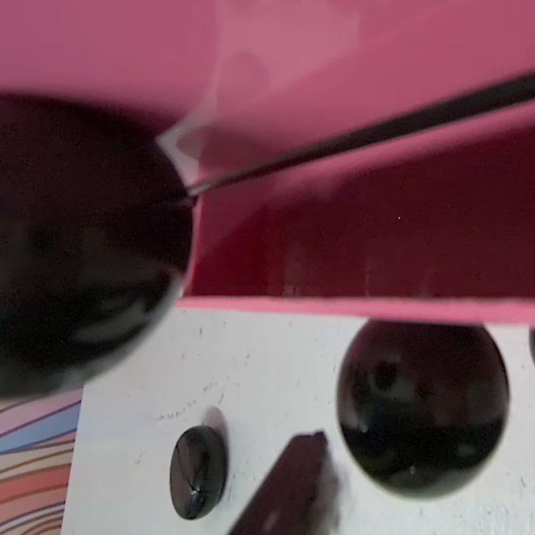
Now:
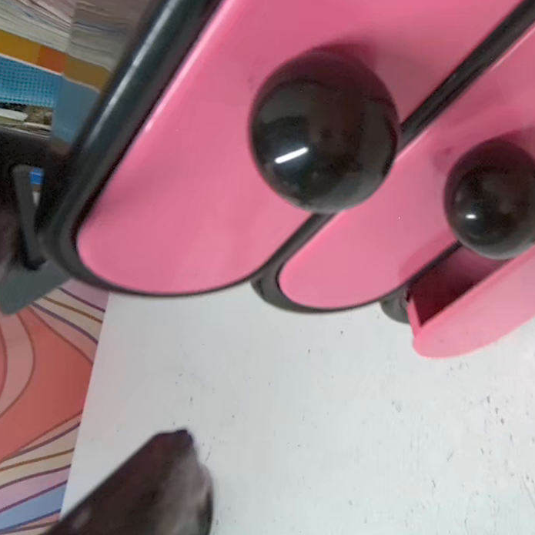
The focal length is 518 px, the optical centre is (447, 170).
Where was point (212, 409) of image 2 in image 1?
[223, 347]
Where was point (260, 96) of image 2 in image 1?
moved
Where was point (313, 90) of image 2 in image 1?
moved
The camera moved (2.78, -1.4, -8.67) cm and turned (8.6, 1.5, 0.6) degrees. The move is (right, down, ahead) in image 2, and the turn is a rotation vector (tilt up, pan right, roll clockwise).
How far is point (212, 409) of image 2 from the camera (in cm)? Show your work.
Same point in image 1: (223, 347)
Lens distortion: small, but non-square pixels can throw off triangulation
Estimated depth ≈ 40.9 cm
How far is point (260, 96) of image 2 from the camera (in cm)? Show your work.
Same point in image 1: it moved, so can't triangulate
Estimated depth ≈ 10.1 cm
